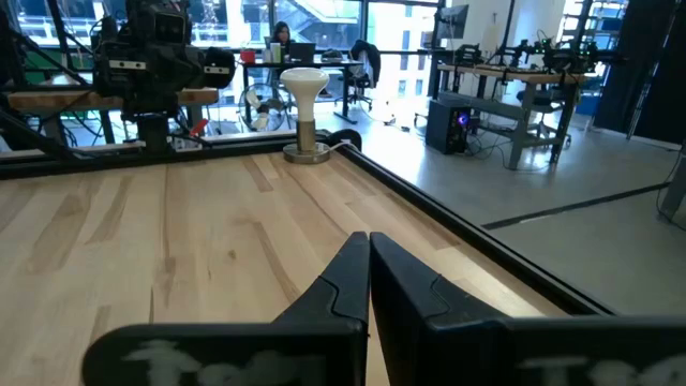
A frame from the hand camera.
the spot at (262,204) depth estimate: 53 centimetres
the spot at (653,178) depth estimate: 302 centimetres
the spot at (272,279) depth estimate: 37 centimetres
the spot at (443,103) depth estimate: 357 centimetres
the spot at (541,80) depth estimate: 292 centimetres
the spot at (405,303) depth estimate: 7 centimetres
